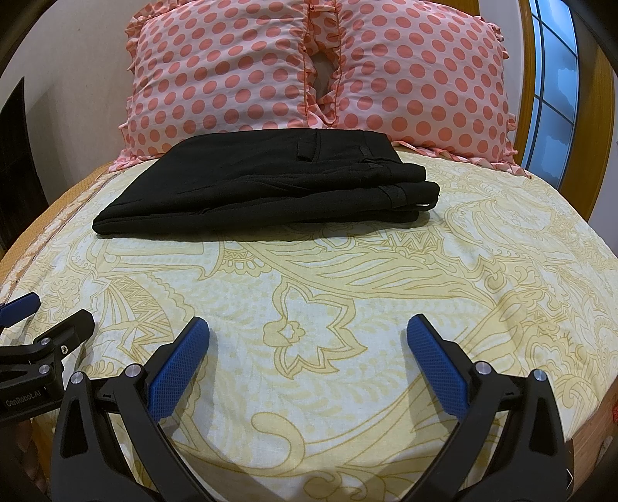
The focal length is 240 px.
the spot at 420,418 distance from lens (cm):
7.8
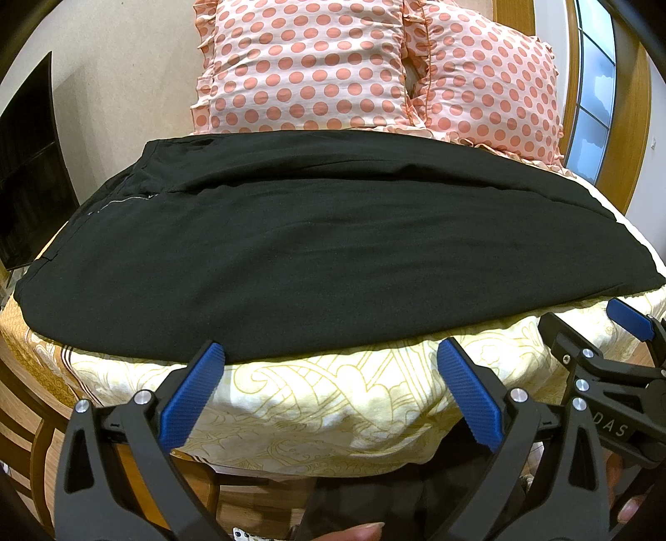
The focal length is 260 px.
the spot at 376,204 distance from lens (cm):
20.3
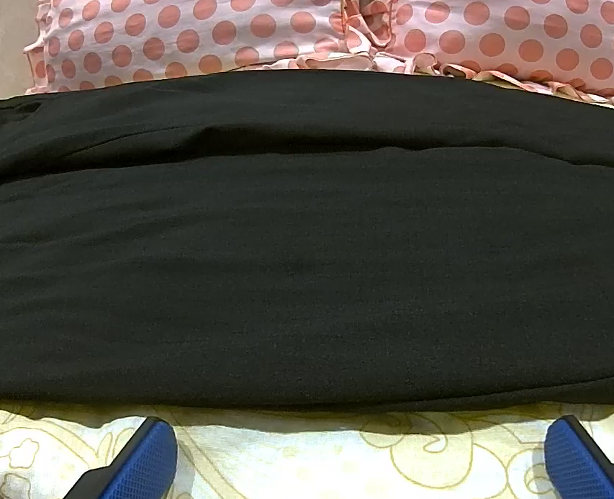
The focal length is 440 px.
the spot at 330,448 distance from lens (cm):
10.6
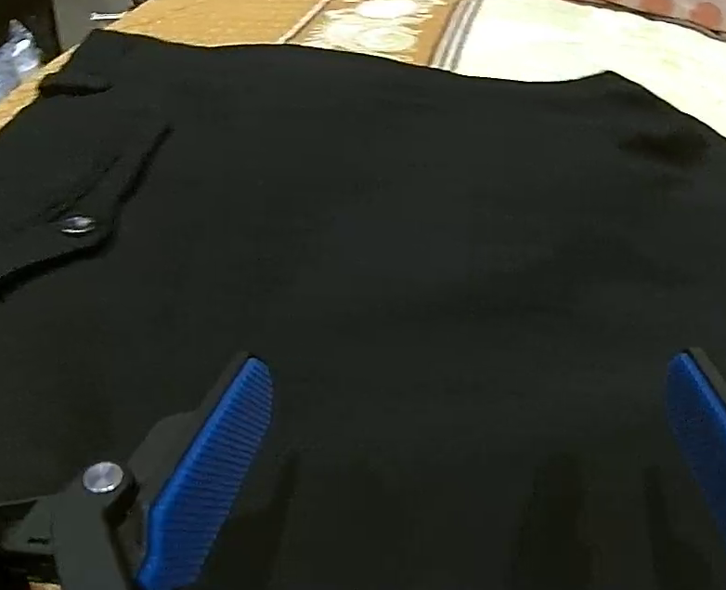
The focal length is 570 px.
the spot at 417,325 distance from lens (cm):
17.3
